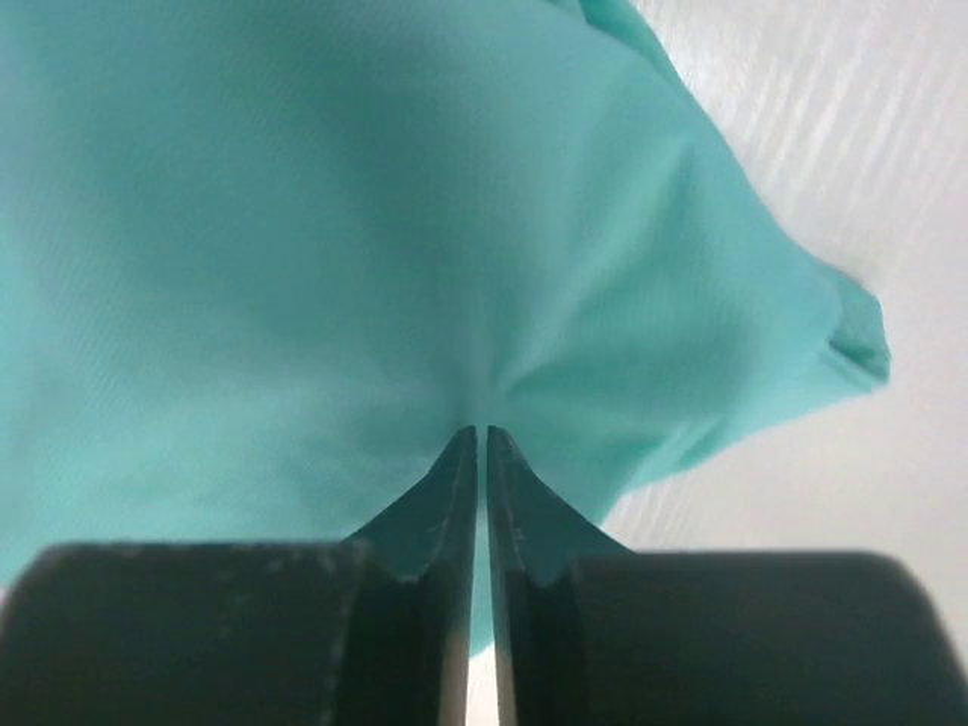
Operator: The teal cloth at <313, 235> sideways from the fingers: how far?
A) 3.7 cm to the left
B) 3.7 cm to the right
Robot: A)
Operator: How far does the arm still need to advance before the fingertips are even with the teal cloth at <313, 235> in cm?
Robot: 2.1 cm.
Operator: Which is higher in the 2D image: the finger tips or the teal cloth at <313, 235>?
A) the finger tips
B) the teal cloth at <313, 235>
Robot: B)
